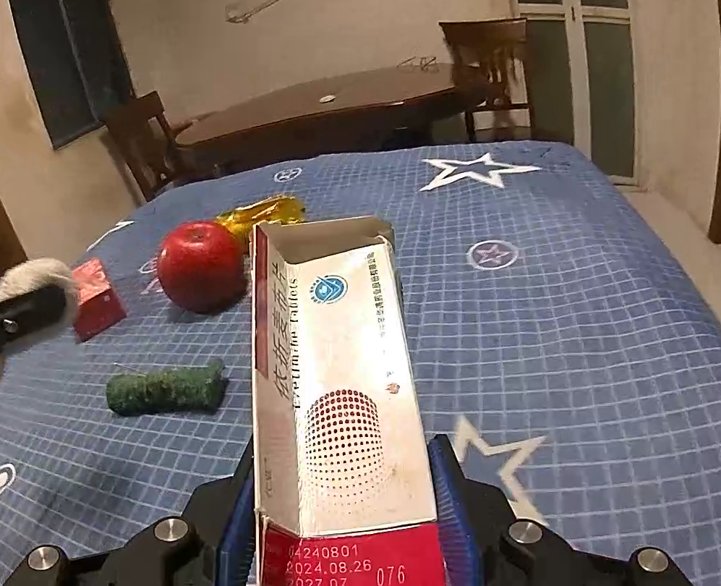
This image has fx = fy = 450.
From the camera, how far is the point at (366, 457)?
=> Around 4.5 in
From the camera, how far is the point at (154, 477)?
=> Around 9.0 in
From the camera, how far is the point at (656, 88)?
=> Around 73.0 in
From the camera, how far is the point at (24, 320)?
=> Around 6.1 in
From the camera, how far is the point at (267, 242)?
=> Around 6.2 in
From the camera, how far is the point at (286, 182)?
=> Around 25.2 in
